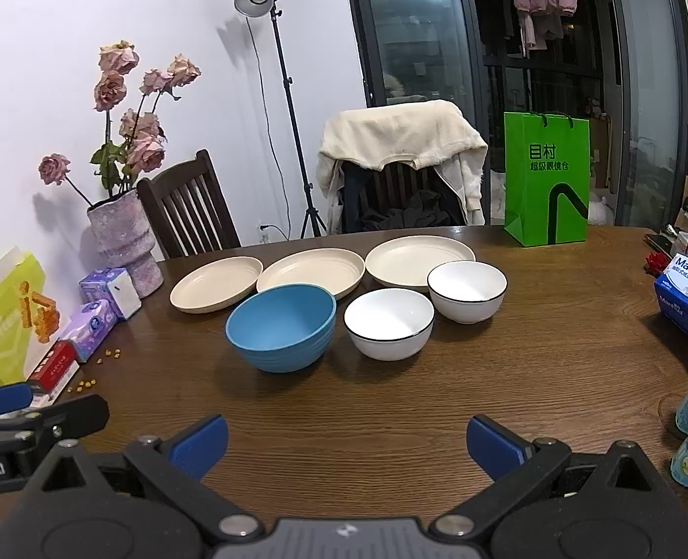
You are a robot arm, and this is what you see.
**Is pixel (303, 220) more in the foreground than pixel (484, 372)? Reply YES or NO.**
NO.

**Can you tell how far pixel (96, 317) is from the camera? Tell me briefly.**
Approximately 63.2 centimetres.

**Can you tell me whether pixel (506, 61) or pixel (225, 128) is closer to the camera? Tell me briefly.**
Going with pixel (225, 128).

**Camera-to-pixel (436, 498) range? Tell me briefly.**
About 29.6 centimetres.

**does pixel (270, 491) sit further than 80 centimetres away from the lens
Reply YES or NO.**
NO.

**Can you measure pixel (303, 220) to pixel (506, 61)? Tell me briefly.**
Best guess: 273.6 centimetres.

